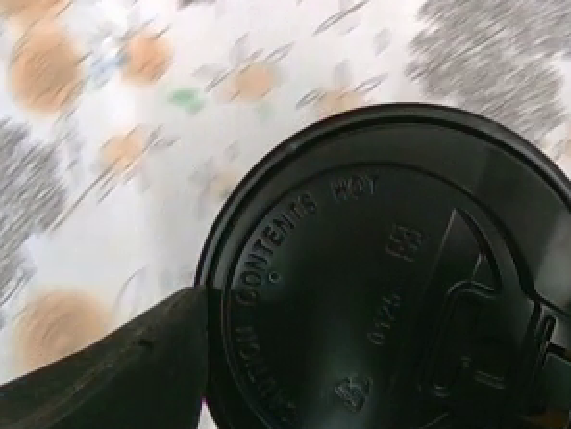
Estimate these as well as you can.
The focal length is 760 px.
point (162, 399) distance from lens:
4.7 inches
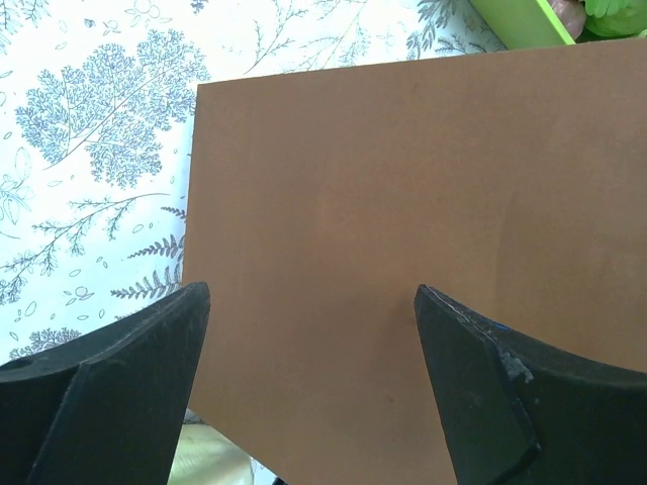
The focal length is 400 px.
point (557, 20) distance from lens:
13.0 inches
